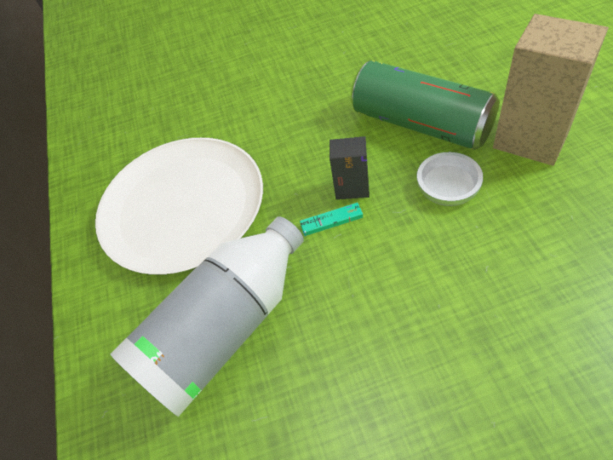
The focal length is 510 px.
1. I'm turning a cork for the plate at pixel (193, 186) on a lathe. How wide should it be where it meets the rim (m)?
0.160
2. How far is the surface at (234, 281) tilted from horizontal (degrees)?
24
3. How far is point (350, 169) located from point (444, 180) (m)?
0.093
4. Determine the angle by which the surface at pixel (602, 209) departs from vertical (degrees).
90
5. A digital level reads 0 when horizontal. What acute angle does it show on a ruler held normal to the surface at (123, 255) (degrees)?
64
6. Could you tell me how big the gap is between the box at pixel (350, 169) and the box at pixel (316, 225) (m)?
0.009
